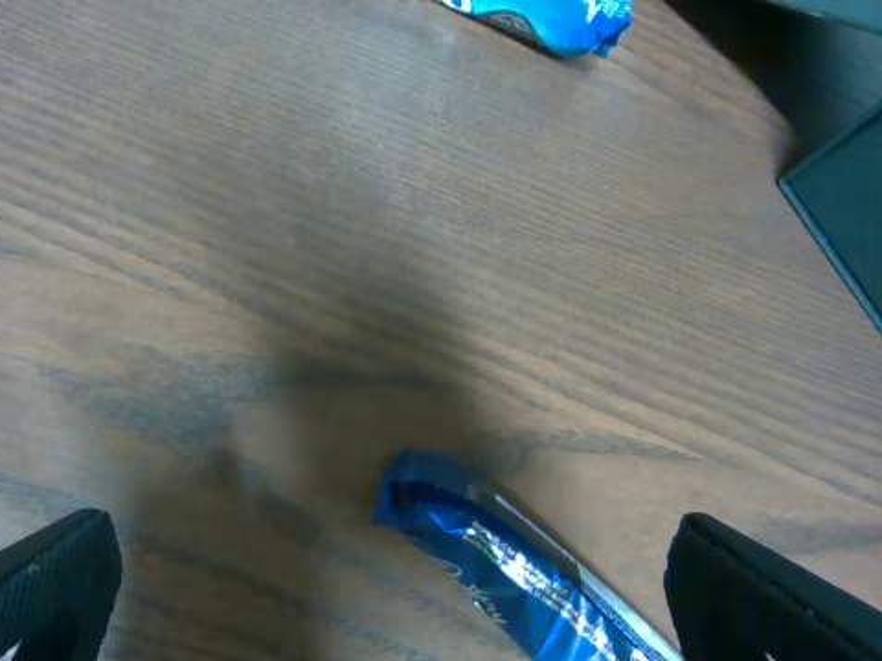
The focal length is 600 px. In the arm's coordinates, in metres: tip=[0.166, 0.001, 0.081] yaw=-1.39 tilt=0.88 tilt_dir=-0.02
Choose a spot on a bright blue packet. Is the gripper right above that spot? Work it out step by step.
Bright blue packet: at (574, 28)
Going straight down, the gripper lands at: (308, 560)
Offset right in the picture: about 0.104 m
Offset up in the picture: about 0.230 m
Picture right, in the arm's axes = (cos(yaw), sin(yaw)) = (cos(-1.39), sin(-1.39)) = (0.180, -0.984)
Picture up, in the arm's axes = (-sin(yaw), cos(yaw)) = (0.984, 0.180)
Move = offset right * picture right + offset up * picture up = 0.104 * (0.180, -0.984) + 0.230 * (0.984, 0.180) = (0.245, -0.061) m
Goal = tip + move = (0.166, 0.001) + (0.245, -0.061) = (0.411, -0.060) m
Length of the move = sqrt(0.245^2 + (-0.061)^2) = 0.252 m
Lined up (within 0.02 m)? 0.252 >= 0.02, so no
